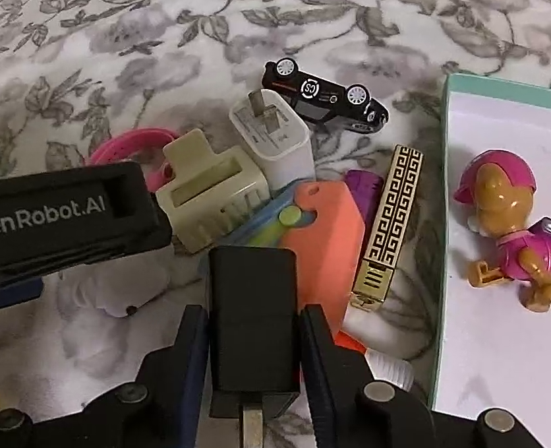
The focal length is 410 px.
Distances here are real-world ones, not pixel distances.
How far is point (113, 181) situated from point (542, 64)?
0.279 metres

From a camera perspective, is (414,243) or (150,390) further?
(414,243)

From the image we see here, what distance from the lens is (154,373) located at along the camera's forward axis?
0.283 feet

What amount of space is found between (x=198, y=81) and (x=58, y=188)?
0.634 feet

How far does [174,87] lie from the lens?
26.2 centimetres

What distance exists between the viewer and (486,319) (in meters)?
0.169

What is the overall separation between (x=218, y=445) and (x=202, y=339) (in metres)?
0.085

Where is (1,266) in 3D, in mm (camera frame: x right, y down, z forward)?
(-59, 10, 73)

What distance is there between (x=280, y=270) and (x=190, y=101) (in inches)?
6.56

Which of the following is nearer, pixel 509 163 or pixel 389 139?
pixel 509 163

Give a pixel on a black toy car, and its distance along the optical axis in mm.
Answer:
(323, 96), 206 mm

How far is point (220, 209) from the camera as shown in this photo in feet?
0.605

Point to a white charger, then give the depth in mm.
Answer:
[274,142], 181 mm

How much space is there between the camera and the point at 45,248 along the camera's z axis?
83mm

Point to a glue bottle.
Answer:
(373, 357)

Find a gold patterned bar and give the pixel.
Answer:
[393,222]

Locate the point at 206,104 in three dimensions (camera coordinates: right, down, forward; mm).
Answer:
(-44, -77, 250)

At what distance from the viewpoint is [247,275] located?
12.5cm

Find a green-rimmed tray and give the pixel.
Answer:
(442, 222)

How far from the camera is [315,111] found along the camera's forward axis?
0.686 ft

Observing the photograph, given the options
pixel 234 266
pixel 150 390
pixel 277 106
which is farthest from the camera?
pixel 277 106

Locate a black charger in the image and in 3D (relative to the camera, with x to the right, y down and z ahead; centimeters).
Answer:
[251, 320], at (-0.7, 2.9, 11.8)

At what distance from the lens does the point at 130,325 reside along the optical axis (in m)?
0.192
